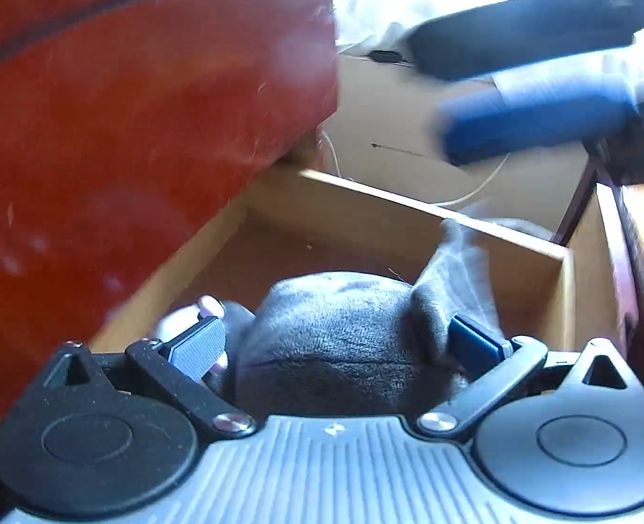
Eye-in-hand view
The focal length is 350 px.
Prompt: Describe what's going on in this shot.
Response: A wrist-camera gripper with black and grey parts and blue finger pads is around a grey plush item, above an open wooden box-like compartment. A glossy reddish-brown panel fills the left side. Another black and blue gripper-like part is blurred at the upper right.

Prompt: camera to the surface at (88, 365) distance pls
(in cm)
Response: 7.5 cm from the camera.

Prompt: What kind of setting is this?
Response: Indoors, by wooden furniture

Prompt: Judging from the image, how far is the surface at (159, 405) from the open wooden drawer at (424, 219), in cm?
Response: 33.4 cm

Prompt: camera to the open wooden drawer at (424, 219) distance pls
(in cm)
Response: Looks like 35.7 cm.

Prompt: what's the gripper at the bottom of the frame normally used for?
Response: Grasping and holding objects

